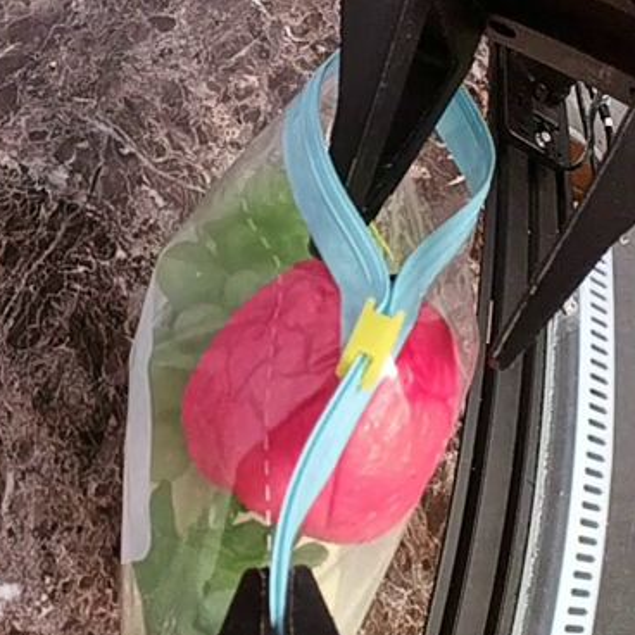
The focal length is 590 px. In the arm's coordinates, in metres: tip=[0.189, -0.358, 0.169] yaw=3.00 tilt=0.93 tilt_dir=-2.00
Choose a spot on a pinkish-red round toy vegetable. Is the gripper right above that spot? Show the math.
Pinkish-red round toy vegetable: pixel (263, 385)
Where the gripper would land: (146, 564)
Gap right in the picture ~ 0.001 m
Gap up in the picture ~ 0.041 m
Picture right, in the arm's axes = (cos(yaw), sin(yaw)) = (cos(3.00), sin(3.00)) = (-0.990, 0.141)
Picture up, in the arm's axes = (-sin(yaw), cos(yaw)) = (-0.141, -0.990)
Move = gap right * picture right + gap up * picture up = 0.001 * (-0.990, 0.141) + 0.041 * (-0.141, -0.990) = (-0.007, -0.040) m
New position = tip + move = (0.189, -0.358) + (-0.007, -0.040) = (0.182, -0.398) m
Length of the move = sqrt((-0.007)**2 + (-0.040)**2) = 0.041 m
Lined up (within 0.02 m)? 0.041 >= 0.02, so no
